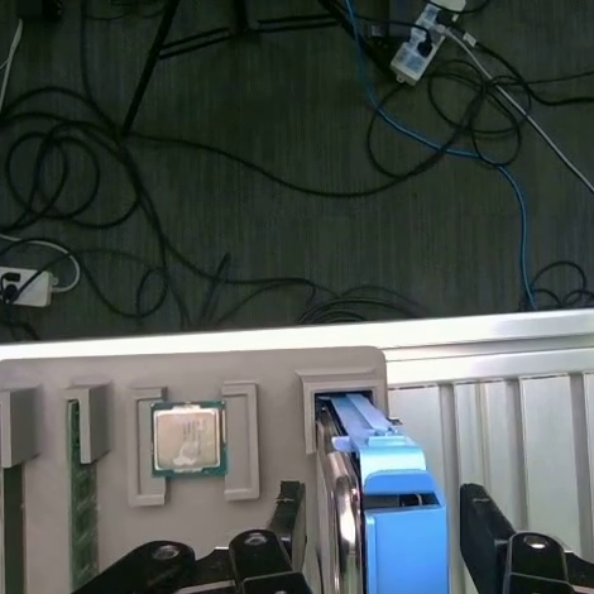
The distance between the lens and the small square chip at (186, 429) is 0.250 metres.
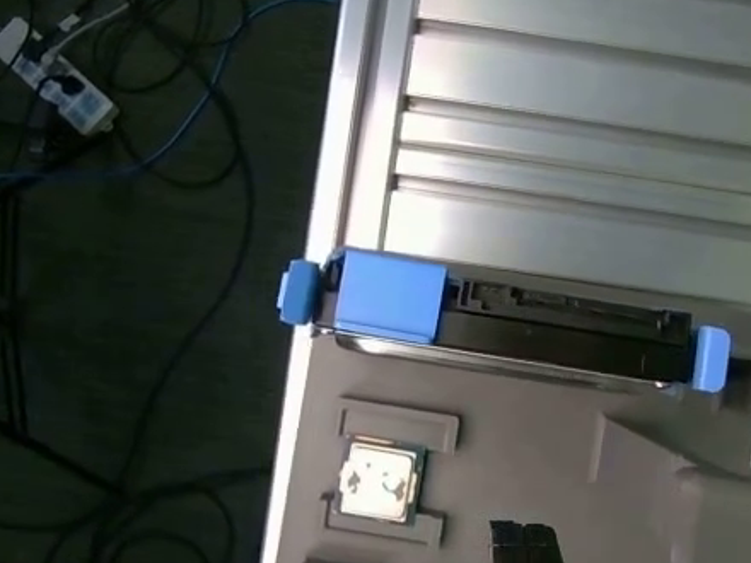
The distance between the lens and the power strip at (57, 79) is 1.089 metres.
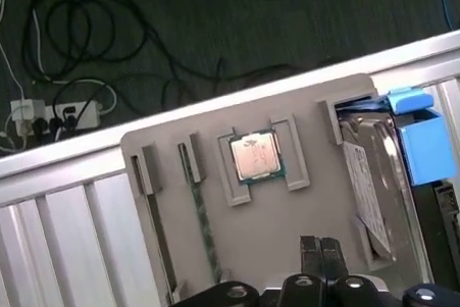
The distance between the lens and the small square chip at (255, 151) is 0.307 metres.
